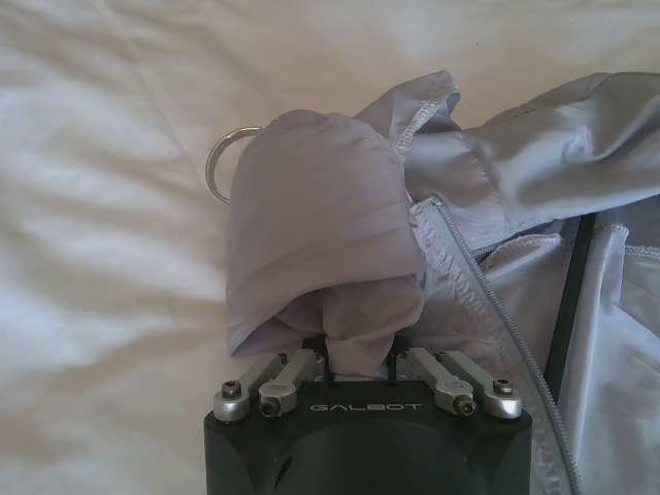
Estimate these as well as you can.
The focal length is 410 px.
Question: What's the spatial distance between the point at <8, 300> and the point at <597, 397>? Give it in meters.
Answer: 0.303 m

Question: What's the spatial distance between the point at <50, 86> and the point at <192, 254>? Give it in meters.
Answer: 0.189 m

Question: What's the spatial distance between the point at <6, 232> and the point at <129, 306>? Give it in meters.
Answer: 0.093 m

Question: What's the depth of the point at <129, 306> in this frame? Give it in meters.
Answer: 0.215 m

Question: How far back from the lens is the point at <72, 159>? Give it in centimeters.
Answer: 26.4 cm

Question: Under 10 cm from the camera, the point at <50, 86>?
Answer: no

